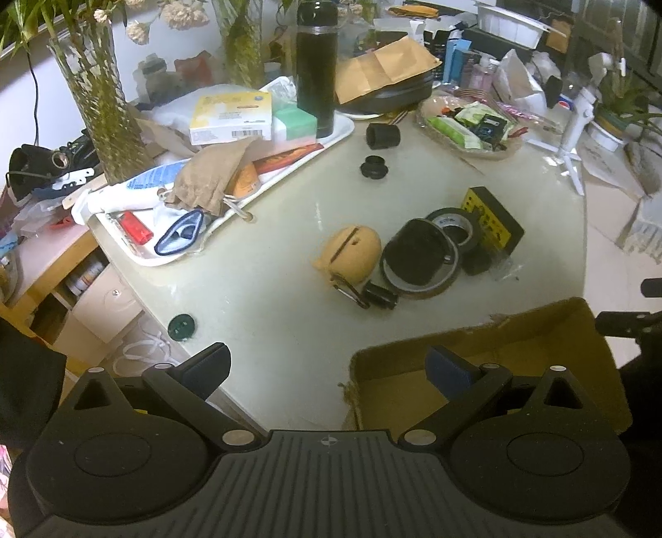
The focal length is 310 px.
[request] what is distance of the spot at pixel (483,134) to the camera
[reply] 18.8in
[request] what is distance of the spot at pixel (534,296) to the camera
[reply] 12.5in
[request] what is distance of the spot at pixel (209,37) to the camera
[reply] 26.0in
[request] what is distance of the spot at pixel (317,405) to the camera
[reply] 9.8in
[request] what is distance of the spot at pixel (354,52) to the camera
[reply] 23.7in
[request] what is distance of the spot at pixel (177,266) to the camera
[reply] 13.2in
